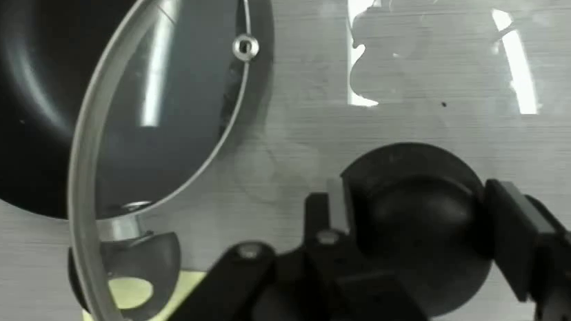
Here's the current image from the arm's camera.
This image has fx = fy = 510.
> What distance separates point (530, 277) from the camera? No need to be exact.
Maybe 13 cm.
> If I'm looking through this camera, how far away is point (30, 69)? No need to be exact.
Roughly 44 cm from the viewpoint.
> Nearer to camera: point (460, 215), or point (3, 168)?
Point (460, 215), by the look of it.
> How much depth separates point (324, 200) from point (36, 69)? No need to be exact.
Approximately 29 cm.
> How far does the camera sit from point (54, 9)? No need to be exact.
Close to 43 cm.
